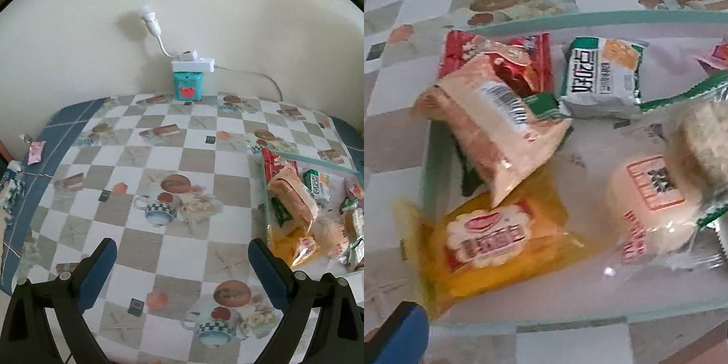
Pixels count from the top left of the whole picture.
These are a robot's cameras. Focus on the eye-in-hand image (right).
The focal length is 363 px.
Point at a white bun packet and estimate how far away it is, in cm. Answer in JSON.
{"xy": [645, 202], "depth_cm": 18.4}
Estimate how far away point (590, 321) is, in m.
0.21
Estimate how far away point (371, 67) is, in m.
0.32
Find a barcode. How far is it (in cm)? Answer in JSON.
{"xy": [505, 104], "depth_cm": 19.3}
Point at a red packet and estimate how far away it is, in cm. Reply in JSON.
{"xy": [504, 52], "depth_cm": 24.8}
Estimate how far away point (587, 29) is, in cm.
29.1
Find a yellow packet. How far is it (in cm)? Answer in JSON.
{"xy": [493, 243], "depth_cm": 17.5}
